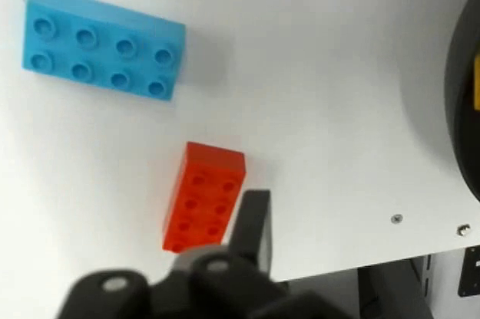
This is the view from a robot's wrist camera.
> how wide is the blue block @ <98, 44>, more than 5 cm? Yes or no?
no
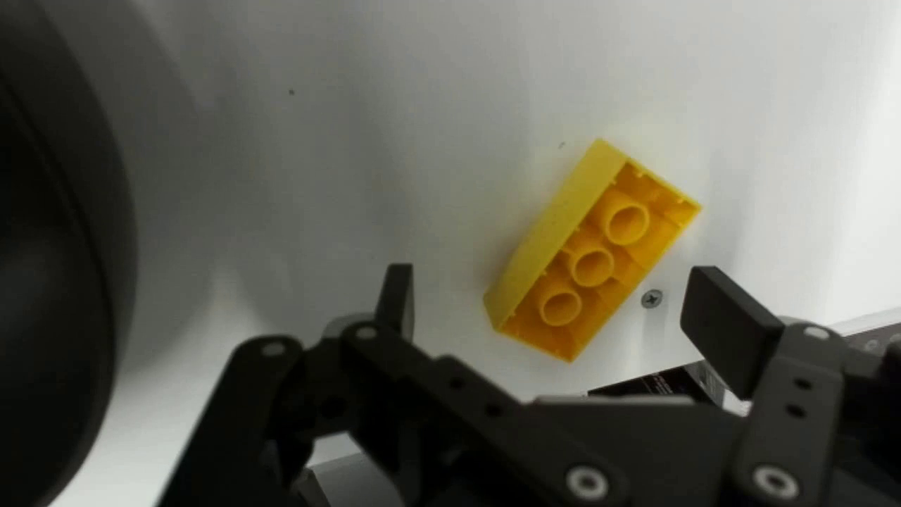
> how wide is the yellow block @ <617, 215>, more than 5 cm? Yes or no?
no
